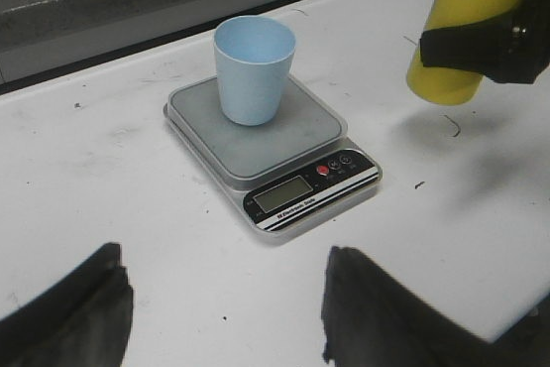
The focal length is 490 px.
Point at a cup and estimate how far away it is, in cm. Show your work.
Pixel: (254, 46)
Endpoints: (254, 16), (254, 125)
Span in the image = 125 - 16 = 109 px
Real span ≈ 10.1 cm
Distance = focal length · real span / span in the image = 490 · 10.1 / 109 = 45.4 cm
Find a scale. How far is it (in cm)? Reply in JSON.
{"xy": [290, 172], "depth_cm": 45.8}
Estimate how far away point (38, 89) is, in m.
0.555
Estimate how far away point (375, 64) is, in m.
0.621
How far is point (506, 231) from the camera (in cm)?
45.2
